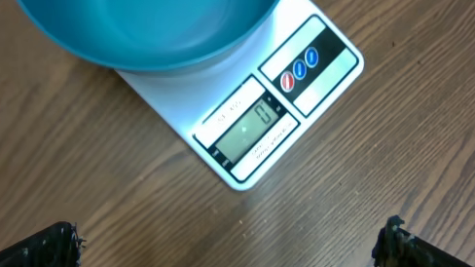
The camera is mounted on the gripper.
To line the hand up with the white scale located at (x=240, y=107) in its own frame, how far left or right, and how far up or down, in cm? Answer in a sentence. To center the white scale located at (x=240, y=107) on the tool axis, the gripper moves 0.7 centimeters to the right and 2.1 centimeters down.
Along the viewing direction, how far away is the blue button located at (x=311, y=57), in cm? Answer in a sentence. Seen from the camera, the blue button located at (x=311, y=57) lies at a depth of 25.4 centimeters.
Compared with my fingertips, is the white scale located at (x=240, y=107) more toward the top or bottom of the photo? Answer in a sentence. The white scale located at (x=240, y=107) is closer to the top edge than the fingertips.
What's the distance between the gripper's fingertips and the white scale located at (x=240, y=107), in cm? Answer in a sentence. The white scale sits 15.8 centimeters from the gripper's fingertips.
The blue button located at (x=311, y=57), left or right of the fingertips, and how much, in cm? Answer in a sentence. Compared with the fingertips, the blue button located at (x=311, y=57) sits off to the side by 6.4 centimeters to the right.
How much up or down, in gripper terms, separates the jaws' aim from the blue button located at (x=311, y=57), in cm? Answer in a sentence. To bring the jaws onto the blue button located at (x=311, y=57) vertically in the wrist view, the gripper should travel 1.3 centimeters up.
